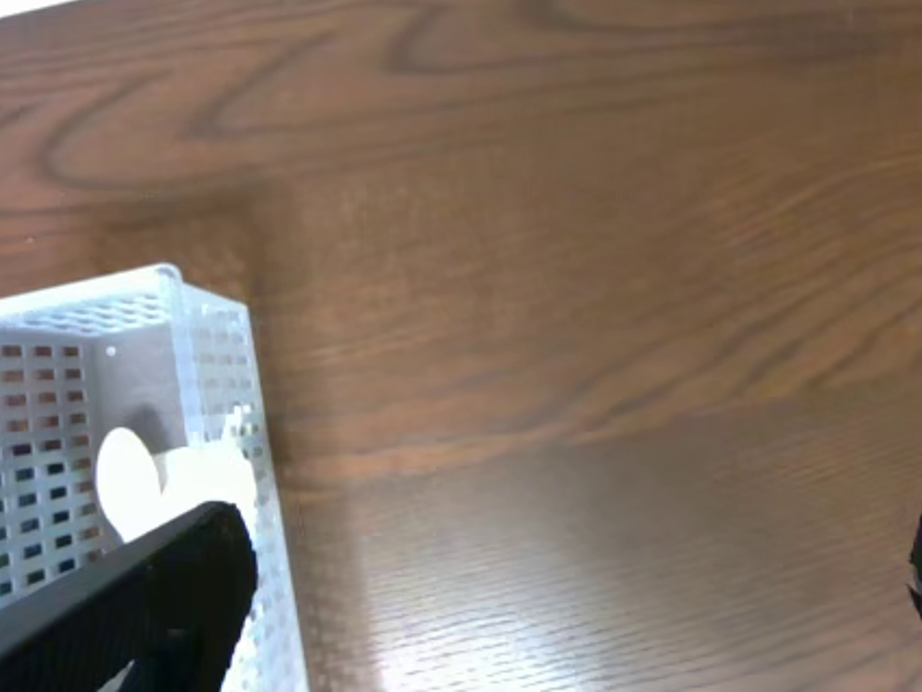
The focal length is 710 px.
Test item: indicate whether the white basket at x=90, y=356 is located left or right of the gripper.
left
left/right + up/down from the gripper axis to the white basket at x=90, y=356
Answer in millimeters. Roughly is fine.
299 millimetres left, 141 millimetres down
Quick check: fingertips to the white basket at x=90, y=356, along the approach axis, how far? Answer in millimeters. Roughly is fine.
~304 millimetres
